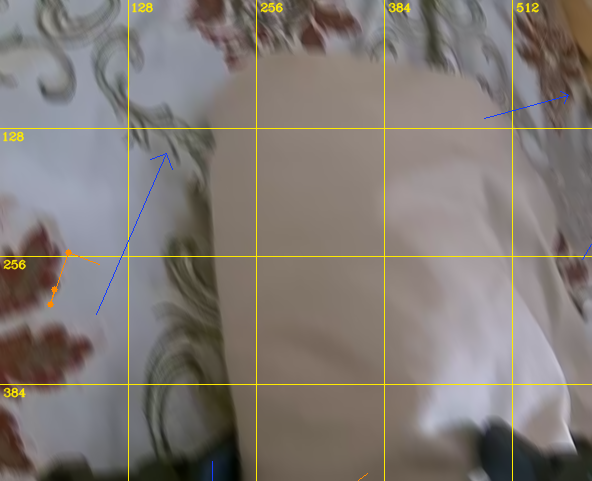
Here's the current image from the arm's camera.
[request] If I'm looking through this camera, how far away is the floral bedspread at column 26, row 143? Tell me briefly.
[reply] 17.3 centimeters from the camera.
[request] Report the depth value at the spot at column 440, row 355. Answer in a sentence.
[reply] It's 13.3 centimeters away.
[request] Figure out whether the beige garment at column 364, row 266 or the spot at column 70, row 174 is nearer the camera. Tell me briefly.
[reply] The beige garment at column 364, row 266.
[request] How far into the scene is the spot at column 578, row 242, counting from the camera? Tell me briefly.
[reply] 37.1 centimeters.
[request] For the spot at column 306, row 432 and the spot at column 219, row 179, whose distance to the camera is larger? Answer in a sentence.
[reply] The spot at column 219, row 179 lies farther out.
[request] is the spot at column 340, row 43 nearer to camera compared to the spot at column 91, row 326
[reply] No
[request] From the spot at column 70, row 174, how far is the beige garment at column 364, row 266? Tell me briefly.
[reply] Somewhere around 13.1 centimeters.
